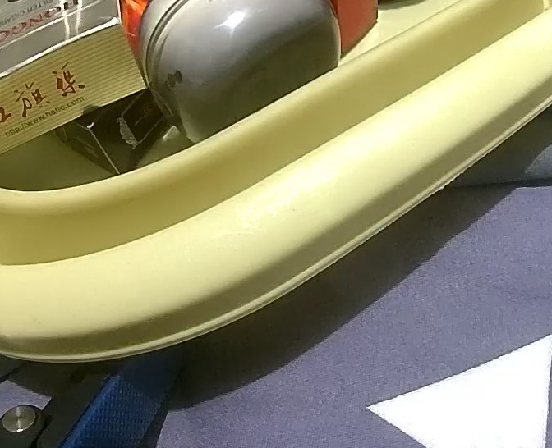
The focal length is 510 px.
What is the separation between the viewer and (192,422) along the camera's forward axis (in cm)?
11.9

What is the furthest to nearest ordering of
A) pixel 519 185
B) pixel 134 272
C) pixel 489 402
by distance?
pixel 519 185 → pixel 489 402 → pixel 134 272

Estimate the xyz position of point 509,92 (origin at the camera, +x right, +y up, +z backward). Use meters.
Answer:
(0.047, 0.027, -0.094)

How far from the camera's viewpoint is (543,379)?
0.366ft

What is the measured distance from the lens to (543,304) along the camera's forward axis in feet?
0.40

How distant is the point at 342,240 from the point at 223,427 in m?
0.06

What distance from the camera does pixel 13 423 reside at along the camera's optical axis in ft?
0.27

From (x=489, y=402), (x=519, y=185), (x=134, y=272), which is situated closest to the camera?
(x=134, y=272)

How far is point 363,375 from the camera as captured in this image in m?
0.12

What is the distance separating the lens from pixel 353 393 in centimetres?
11.8

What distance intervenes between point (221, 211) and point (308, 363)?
55mm

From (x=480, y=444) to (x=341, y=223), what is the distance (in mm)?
67

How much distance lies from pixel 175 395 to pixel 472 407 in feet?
0.24

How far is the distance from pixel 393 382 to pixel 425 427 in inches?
0.55

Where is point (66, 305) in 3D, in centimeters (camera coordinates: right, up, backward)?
(-3.7, -1.5, -8.4)

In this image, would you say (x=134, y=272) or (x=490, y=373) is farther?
(x=490, y=373)

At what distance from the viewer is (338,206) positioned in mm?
87

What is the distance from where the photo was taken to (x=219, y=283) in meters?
0.08

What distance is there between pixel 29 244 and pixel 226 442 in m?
0.06

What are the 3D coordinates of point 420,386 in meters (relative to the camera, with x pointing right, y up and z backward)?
(0.034, -0.040, -0.117)

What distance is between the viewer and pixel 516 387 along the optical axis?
11.2 cm
